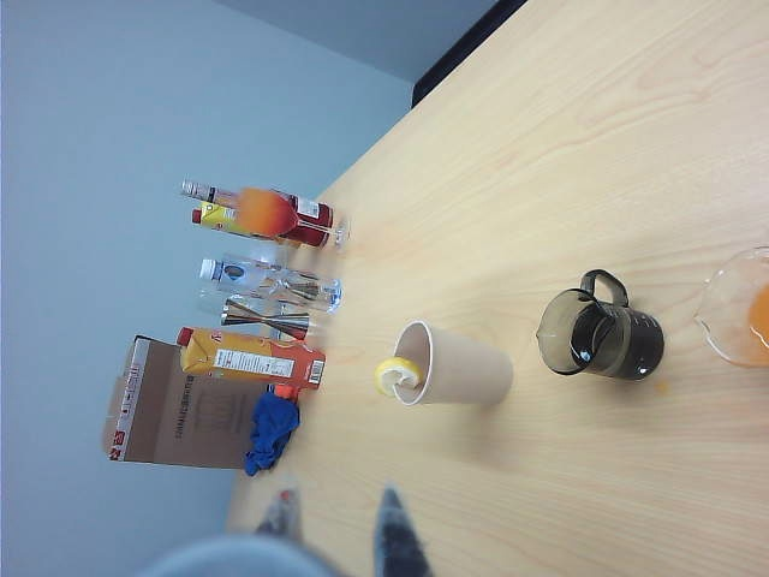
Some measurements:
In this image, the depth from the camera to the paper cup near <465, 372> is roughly 47.8 centimetres.
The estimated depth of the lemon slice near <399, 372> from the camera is 50.7 centimetres.
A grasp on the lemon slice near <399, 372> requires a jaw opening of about 2.8 centimetres.
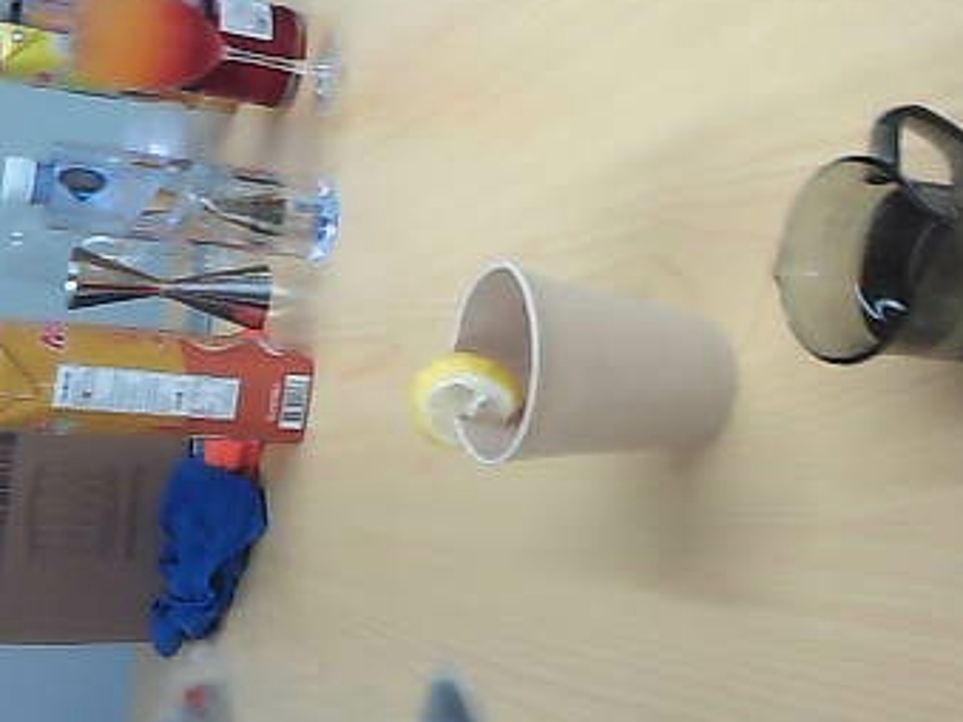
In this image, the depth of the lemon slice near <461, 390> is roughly 50.5 centimetres.
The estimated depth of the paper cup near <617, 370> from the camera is 47.3 centimetres.
